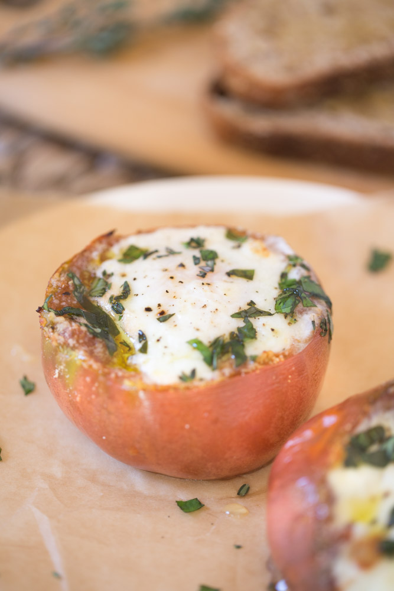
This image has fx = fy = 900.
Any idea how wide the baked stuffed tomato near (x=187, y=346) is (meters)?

About 0.075 meters

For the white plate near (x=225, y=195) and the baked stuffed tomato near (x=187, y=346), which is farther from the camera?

The white plate

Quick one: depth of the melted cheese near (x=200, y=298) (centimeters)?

About 24.1 centimeters

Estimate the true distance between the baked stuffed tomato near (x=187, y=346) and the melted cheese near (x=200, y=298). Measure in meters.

About 0.017 meters

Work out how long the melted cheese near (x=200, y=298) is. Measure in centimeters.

About 6.2 centimeters

